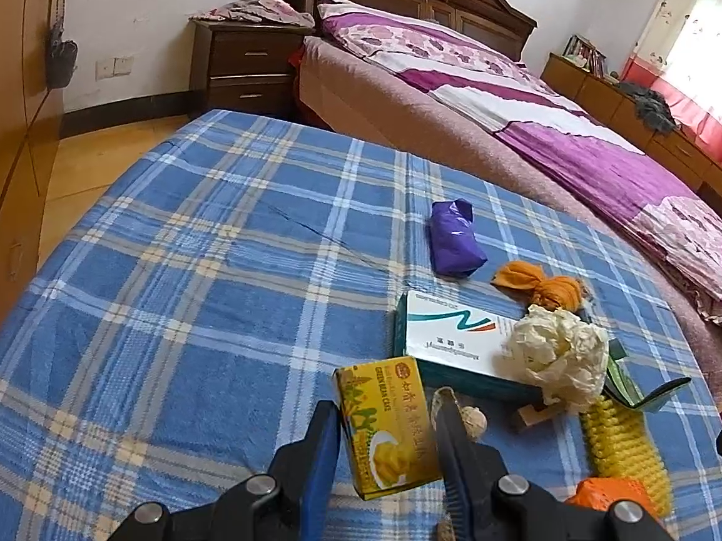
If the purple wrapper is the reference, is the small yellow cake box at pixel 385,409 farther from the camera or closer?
closer
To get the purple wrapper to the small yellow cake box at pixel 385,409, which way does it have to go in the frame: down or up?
down
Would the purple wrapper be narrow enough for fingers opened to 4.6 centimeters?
yes
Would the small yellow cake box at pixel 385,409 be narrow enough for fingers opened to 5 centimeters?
yes
